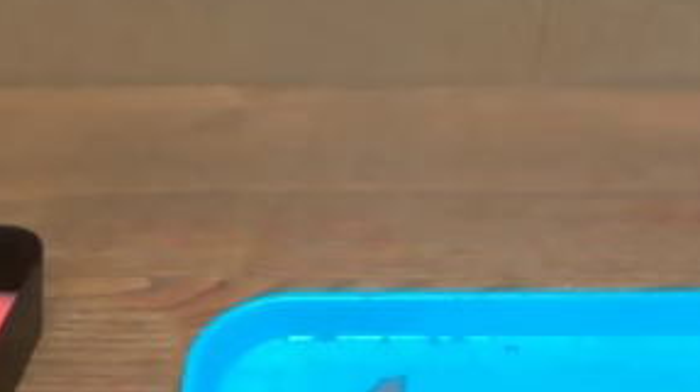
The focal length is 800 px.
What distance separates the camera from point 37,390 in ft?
1.069

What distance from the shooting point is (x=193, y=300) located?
0.383 meters

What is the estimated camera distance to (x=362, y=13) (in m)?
0.603

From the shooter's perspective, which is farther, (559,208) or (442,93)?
(442,93)

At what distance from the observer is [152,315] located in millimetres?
373

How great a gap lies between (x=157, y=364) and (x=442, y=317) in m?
0.129

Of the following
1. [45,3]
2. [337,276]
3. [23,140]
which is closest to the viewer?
[337,276]

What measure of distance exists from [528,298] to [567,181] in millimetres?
150

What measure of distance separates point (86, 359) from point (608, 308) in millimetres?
236

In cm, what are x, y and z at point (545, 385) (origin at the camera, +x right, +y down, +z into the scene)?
(8.0, 7.9, 33.9)

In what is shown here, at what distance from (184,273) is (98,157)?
0.491ft

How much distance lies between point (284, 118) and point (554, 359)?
0.285m

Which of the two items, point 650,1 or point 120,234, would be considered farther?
point 650,1

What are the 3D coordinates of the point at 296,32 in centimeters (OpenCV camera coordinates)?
(-4.3, -12.6, 60.9)

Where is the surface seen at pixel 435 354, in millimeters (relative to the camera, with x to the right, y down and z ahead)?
(36, 69, 351)

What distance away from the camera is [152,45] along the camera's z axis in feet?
2.010

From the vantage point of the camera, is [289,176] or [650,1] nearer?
[289,176]

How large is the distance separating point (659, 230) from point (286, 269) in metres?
0.207

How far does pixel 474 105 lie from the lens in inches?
23.21

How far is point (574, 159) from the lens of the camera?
521 millimetres

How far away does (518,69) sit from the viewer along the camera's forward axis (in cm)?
62.8

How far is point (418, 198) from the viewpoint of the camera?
476 millimetres

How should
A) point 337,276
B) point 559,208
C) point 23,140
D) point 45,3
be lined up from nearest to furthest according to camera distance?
point 337,276 → point 559,208 → point 23,140 → point 45,3
